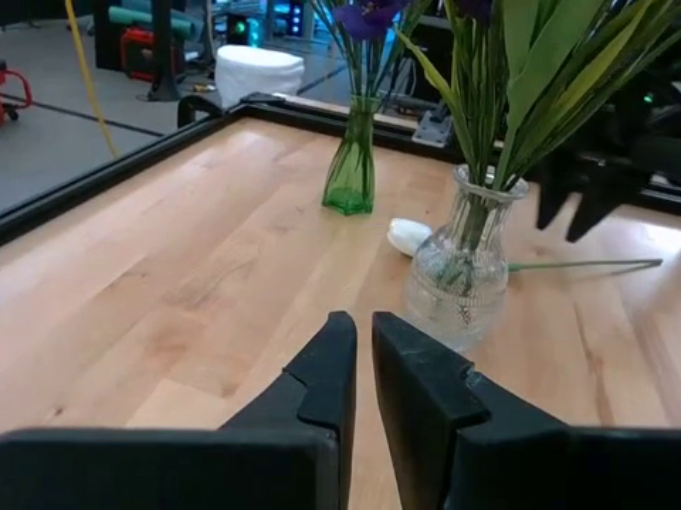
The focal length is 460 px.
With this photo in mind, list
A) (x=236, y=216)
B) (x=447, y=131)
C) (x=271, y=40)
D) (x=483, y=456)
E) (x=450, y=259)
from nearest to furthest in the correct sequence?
(x=483, y=456), (x=450, y=259), (x=236, y=216), (x=447, y=131), (x=271, y=40)

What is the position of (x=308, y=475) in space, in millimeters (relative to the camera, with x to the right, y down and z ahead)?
(-3, 17, 35)

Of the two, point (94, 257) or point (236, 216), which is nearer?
point (94, 257)

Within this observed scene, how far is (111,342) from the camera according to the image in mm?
313

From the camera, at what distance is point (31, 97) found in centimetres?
323.8

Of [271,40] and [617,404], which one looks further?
[271,40]

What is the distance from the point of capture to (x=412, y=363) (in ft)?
0.251

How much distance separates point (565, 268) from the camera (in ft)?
1.629

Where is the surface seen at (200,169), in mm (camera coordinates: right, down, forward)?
(-177, -108, 573)

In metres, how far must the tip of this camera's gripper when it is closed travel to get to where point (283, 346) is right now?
0.237

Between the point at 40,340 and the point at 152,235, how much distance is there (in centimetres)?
15.2

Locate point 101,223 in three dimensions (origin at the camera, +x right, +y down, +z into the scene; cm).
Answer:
(-23.5, -3.1, 43.8)

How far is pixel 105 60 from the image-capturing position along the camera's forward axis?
4.151 meters

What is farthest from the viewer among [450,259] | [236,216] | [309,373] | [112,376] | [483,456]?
[236,216]

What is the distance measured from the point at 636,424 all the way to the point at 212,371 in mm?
295

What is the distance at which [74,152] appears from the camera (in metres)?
2.596

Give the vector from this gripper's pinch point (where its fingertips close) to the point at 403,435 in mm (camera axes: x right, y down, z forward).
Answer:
(6, 11, -30)

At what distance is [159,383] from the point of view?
29.0 centimetres

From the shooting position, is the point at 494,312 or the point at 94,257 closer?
the point at 494,312

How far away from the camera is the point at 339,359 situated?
0.258ft

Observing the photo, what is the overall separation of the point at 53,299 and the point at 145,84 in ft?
13.854

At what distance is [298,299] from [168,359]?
118 millimetres

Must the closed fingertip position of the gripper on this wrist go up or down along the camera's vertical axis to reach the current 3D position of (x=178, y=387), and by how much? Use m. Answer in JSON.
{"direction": "down", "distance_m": 0.066}

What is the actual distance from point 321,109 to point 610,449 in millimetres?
827

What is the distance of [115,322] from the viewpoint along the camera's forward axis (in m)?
0.329

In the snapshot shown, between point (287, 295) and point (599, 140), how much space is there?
12.15 inches

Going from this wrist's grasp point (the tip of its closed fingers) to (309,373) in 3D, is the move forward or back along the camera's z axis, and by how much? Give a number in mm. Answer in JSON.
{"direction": "back", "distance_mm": 36}
